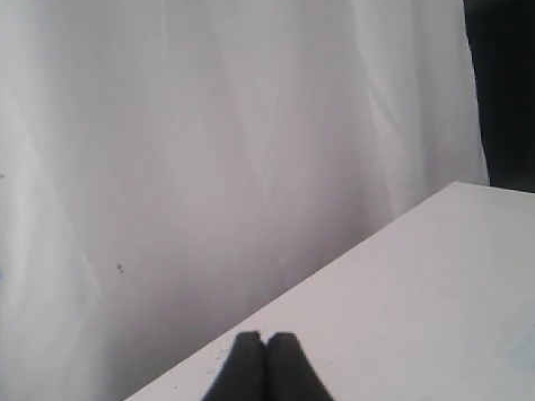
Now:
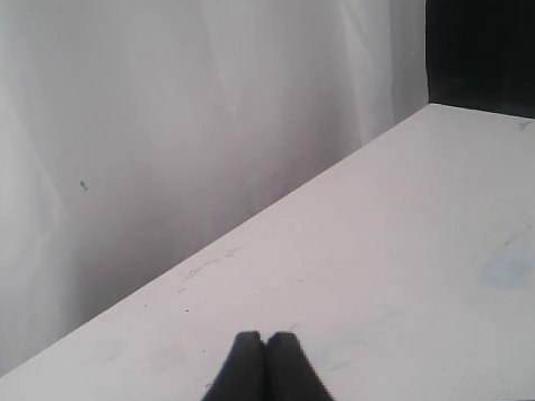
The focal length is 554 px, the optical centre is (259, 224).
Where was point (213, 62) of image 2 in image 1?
[243, 149]
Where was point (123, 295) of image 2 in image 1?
[154, 376]
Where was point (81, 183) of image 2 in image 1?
[117, 266]
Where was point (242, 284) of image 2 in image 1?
hidden
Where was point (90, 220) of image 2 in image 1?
[124, 302]
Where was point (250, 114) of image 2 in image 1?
[278, 196]
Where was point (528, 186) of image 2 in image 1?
out of view
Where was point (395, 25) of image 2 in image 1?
[416, 108]
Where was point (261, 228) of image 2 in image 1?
[290, 308]
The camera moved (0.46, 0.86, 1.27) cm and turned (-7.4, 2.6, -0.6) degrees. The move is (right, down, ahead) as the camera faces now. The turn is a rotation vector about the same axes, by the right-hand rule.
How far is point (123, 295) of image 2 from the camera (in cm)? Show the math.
Same point in image 1: (154, 376)
Lens distortion: small
Without the rotation = (154, 376) rotated by (7.4, -2.6, 0.6) degrees = (130, 301)
Parallax in x = 130 - 123 = 7 px, too small to triangulate
Depth ~ 63.0 cm
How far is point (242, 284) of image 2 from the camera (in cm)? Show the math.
Same point in image 1: hidden, so can't triangulate
Depth ~ 54.5 cm
